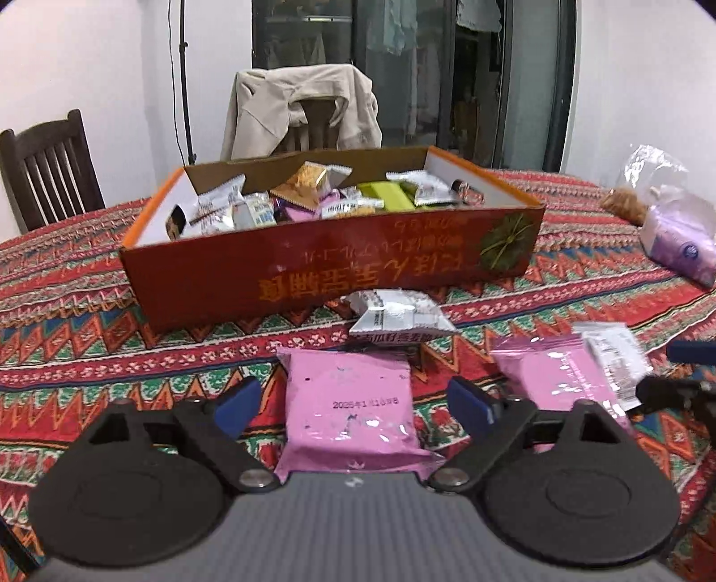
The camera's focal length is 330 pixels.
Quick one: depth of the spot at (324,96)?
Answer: 0.982 meters
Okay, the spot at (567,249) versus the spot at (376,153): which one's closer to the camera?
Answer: the spot at (567,249)
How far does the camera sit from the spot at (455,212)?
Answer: 0.218 meters
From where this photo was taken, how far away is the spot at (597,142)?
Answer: 1.847 meters
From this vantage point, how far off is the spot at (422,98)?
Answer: 2.112 meters
